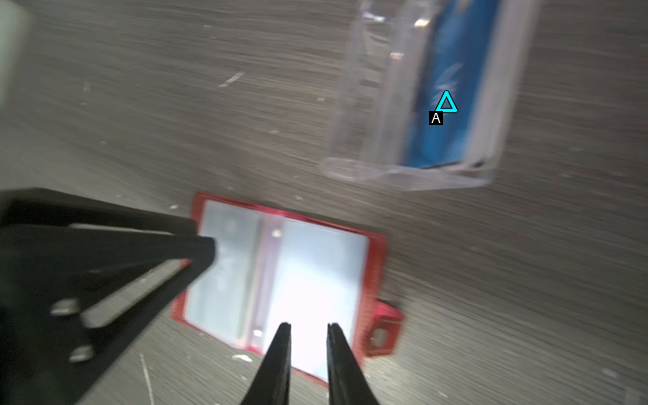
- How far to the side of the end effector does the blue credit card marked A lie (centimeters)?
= 6.1 to the right
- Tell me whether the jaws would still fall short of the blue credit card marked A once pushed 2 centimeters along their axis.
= Yes
